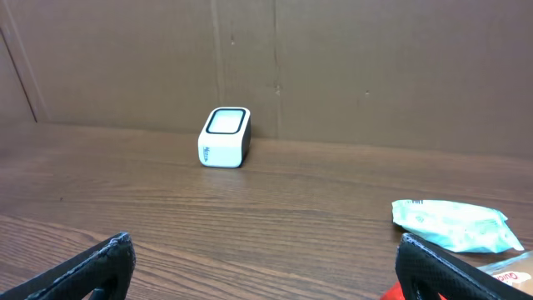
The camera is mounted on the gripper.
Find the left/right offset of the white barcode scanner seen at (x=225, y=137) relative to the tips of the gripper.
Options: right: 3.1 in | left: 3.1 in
left: 3.1 in
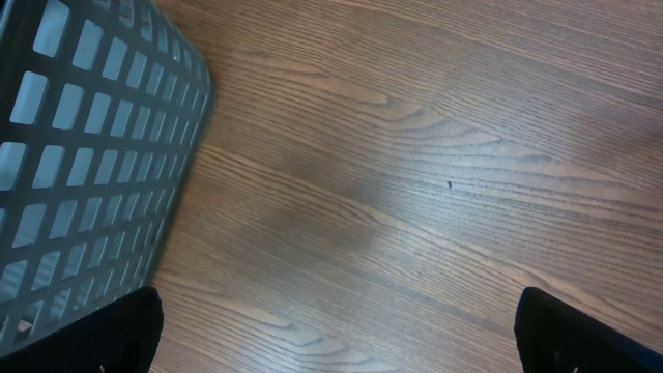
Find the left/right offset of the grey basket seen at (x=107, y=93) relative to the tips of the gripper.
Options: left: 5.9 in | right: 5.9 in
left: 5.9 in
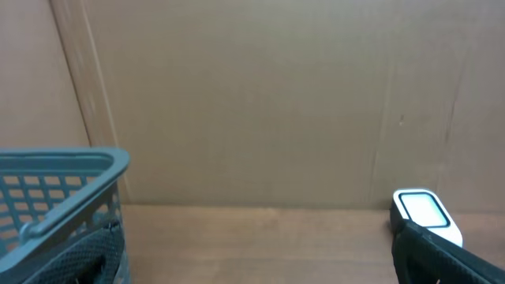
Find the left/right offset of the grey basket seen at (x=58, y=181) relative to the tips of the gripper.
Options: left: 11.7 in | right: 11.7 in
left: 11.7 in
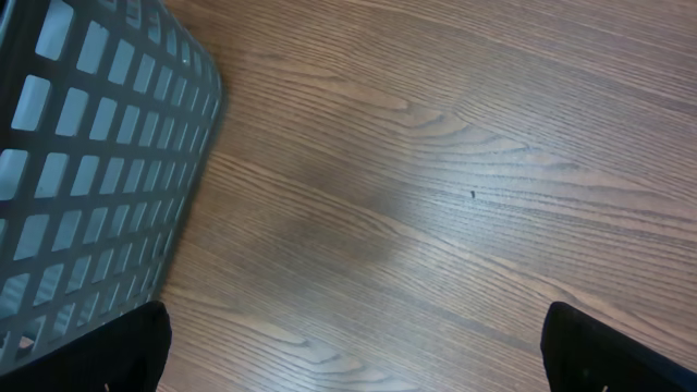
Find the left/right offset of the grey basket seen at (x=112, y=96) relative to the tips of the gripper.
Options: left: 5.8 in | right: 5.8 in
left: 5.8 in
